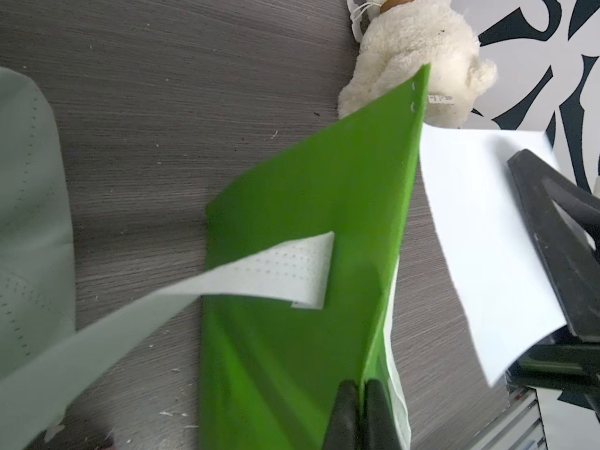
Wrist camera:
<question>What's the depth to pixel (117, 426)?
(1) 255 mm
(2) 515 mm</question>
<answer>1</answer>
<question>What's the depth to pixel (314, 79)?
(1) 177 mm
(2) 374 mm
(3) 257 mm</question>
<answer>2</answer>
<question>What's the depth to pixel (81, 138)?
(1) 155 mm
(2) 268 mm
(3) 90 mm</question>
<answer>2</answer>
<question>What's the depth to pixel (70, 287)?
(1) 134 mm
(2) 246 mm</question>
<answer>2</answer>
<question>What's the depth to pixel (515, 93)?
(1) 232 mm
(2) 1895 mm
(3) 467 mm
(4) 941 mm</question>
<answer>3</answer>
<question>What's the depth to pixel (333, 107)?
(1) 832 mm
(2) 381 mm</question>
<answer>2</answer>
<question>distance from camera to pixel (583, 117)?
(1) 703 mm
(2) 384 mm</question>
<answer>2</answer>
